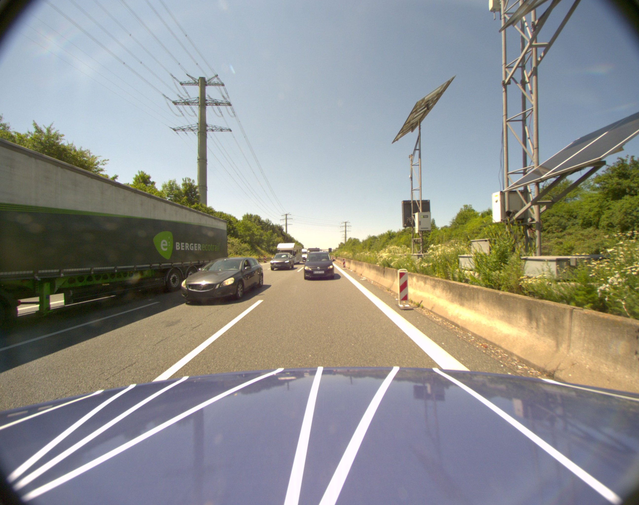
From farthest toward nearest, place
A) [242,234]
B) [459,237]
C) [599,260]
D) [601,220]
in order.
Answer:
[242,234], [459,237], [601,220], [599,260]

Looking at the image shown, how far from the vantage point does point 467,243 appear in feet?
129

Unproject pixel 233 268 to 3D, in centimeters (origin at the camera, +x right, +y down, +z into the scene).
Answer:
(-391, 62, 1002)

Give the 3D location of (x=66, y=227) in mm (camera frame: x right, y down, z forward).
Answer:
(-6327, -673, 5575)

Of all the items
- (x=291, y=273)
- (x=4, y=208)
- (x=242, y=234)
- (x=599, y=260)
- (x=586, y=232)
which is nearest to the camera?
(x=4, y=208)

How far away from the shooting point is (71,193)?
572 cm

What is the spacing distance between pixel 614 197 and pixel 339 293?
3084cm

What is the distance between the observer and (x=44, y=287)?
5.57 metres

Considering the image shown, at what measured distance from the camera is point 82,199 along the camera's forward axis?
19.6 ft

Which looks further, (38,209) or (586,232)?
(586,232)

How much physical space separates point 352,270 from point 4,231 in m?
16.9

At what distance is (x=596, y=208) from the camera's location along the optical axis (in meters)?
22.6

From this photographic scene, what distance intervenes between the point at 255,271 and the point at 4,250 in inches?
249

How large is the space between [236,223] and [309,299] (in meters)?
55.9

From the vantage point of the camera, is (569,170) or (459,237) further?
(459,237)

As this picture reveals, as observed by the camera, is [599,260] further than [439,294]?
Yes

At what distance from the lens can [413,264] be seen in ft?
23.9

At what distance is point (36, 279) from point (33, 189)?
2.00m

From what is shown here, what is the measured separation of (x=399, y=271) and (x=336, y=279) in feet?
18.4

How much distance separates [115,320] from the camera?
19.6 ft

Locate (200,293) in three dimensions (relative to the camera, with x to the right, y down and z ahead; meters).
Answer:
(-3.63, 1.15, 6.77)

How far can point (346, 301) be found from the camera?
7.54 metres

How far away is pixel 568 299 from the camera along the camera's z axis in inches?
111
